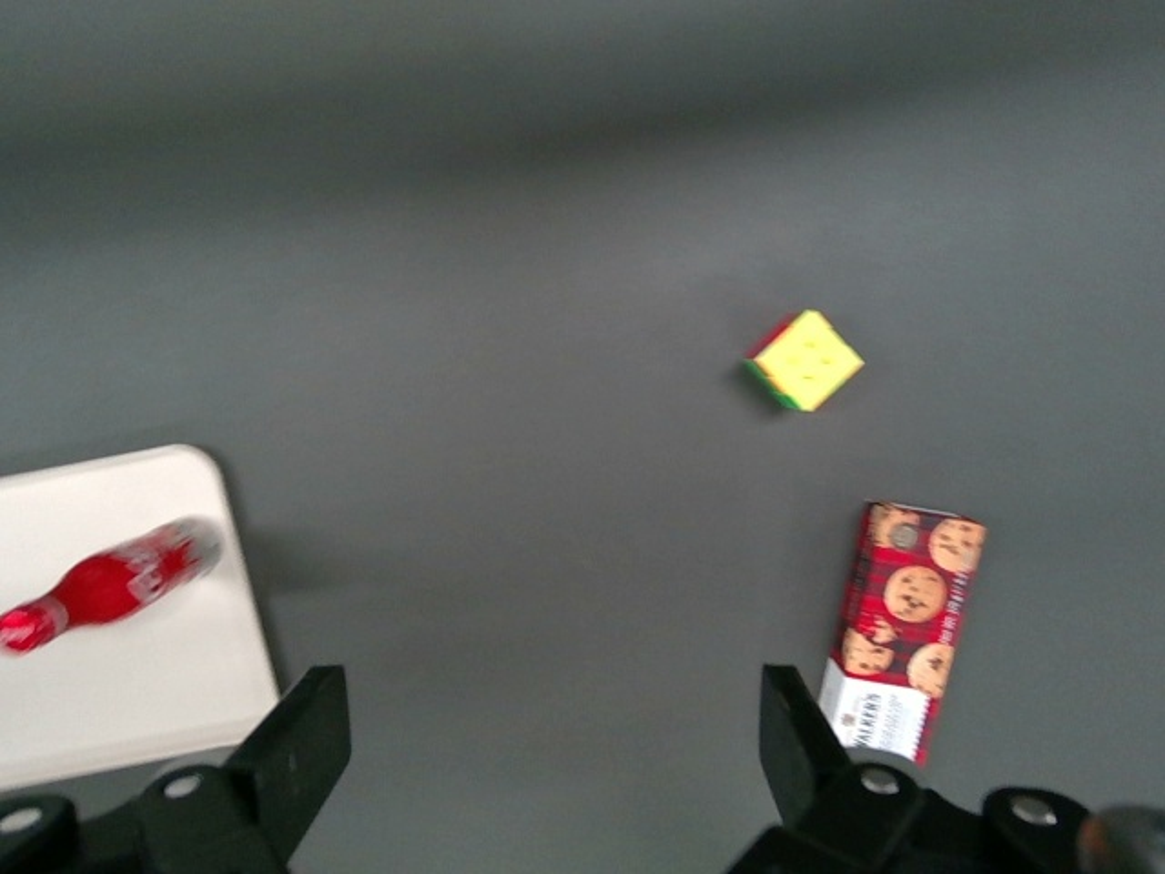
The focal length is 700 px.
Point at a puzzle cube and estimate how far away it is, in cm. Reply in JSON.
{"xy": [803, 359], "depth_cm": 53.3}
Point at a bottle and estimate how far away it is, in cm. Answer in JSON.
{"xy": [119, 581], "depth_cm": 48.1}
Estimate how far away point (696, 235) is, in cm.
57.5
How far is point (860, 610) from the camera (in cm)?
57.9
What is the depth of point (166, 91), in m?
0.554
